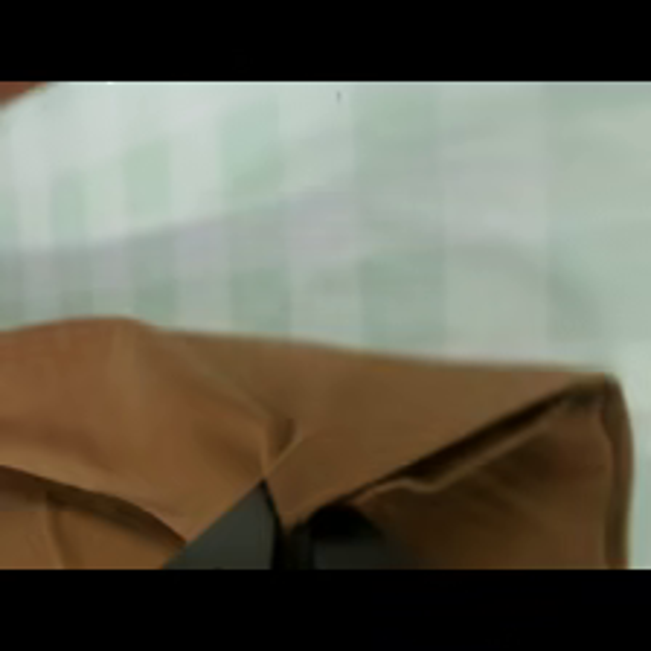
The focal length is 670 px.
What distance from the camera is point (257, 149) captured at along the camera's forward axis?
0.319 meters

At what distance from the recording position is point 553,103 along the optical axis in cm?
23.5

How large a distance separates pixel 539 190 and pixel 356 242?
0.079 meters

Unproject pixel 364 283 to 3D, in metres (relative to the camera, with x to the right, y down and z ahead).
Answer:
(0.036, -0.034, 0.291)

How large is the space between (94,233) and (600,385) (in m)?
0.299

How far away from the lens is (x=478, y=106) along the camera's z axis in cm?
25.1

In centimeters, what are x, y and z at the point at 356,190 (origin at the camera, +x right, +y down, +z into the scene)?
(3.2, -7.4, 28.8)

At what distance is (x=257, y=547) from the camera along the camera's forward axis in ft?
0.461

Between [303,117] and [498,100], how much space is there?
0.293ft

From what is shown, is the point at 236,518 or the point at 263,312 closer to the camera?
the point at 236,518

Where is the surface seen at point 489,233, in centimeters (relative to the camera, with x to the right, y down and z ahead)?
(7.9, -4.9, 25.3)

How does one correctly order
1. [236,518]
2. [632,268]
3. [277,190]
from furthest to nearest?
1. [277,190]
2. [632,268]
3. [236,518]

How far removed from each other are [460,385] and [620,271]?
7.0 cm

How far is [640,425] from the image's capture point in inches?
8.97

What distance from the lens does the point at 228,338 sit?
343 mm

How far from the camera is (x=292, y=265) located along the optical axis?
1.030 feet

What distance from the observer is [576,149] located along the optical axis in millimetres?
231

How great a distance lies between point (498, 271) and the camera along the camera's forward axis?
25.3 centimetres

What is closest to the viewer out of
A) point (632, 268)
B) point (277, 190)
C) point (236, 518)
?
point (236, 518)

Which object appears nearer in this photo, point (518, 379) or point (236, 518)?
point (236, 518)

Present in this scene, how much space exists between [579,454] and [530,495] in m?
0.023

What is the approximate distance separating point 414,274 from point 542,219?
54mm
